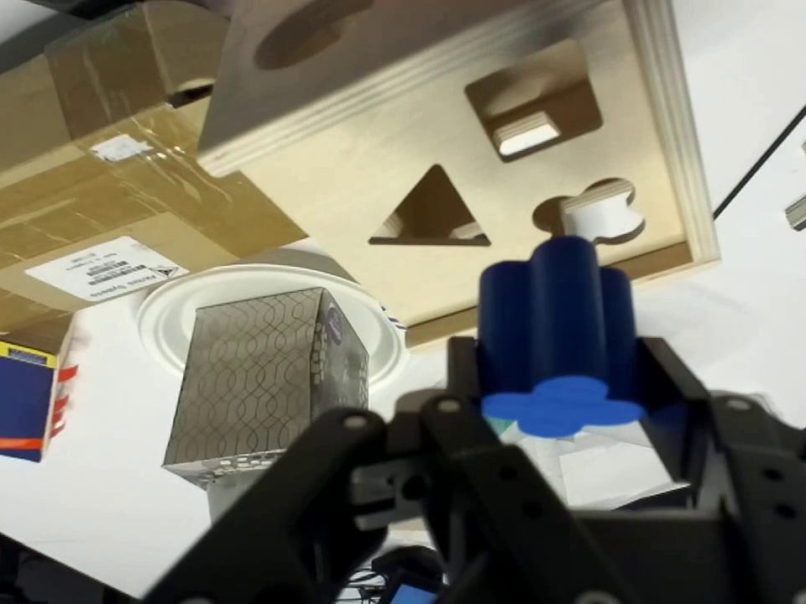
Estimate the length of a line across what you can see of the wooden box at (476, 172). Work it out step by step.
Actual size ~ 15.5 cm
Edge pixels: (211, 172), (702, 172)
Size in pixels = 702 - 211 = 491 px
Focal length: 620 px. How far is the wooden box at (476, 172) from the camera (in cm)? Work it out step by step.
Depth = focal length * actual size / size in pixels = 620 * 15.5 / 491 = 19.6 cm
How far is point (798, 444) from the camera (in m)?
0.121
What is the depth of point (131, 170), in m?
0.288
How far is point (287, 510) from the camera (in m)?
0.094
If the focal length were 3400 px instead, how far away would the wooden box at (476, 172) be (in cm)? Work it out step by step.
Depth = focal length * actual size / size in pixels = 3400 * 15.5 / 491 = 107.3 cm
